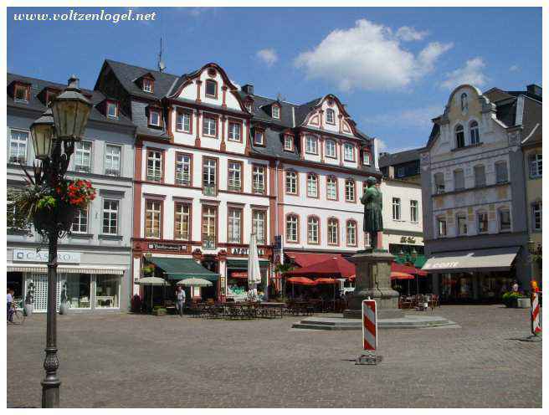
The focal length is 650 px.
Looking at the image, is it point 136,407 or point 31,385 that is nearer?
point 136,407

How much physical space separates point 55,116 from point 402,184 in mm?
47166

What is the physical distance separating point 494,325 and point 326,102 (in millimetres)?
28859

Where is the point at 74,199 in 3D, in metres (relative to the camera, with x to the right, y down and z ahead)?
(-2.65, -0.10, 8.65)

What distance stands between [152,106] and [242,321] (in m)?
17.6

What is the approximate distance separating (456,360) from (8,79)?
3157cm

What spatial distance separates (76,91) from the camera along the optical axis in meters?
8.80

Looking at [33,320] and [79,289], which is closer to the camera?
[33,320]

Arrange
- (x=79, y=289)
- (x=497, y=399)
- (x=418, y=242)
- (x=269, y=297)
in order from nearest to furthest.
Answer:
(x=497, y=399) < (x=79, y=289) < (x=269, y=297) < (x=418, y=242)

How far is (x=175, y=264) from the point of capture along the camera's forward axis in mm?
37562

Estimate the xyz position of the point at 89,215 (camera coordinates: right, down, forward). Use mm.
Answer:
(-10252, 440, 36219)

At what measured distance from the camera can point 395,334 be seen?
1877 cm

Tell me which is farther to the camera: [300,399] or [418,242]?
[418,242]

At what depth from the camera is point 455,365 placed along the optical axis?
12031 millimetres

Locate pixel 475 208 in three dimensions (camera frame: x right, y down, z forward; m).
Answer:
(13.51, 0.08, 43.97)

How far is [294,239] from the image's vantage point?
44750 mm

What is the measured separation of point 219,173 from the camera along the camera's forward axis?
41438mm

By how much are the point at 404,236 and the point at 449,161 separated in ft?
29.4

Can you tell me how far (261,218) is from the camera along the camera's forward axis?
1708 inches

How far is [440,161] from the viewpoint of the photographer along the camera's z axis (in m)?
46.8

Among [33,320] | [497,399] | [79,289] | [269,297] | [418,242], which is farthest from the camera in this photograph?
[418,242]

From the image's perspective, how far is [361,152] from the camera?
49875mm

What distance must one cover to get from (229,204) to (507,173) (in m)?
17.9
